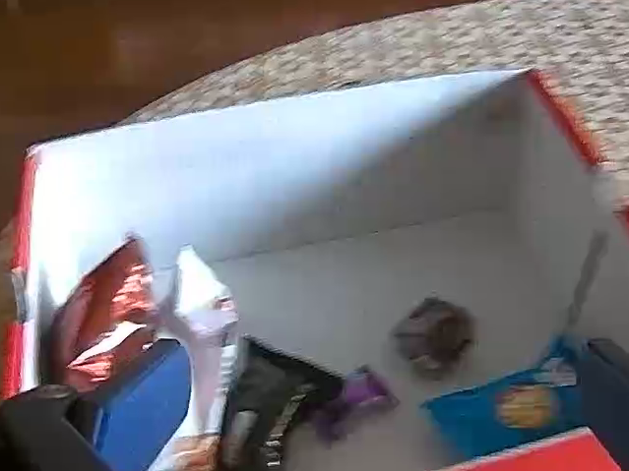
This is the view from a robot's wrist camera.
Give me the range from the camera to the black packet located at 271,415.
Close to 32.8cm.
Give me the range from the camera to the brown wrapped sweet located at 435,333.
Close to 37.2cm.
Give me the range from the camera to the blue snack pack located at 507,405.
Close to 32.9cm.
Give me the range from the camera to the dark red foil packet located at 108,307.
Close to 29.0cm.
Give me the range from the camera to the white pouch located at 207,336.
Close to 34.2cm.
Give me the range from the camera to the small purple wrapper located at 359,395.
Close to 36.4cm.
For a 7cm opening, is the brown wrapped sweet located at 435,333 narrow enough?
yes
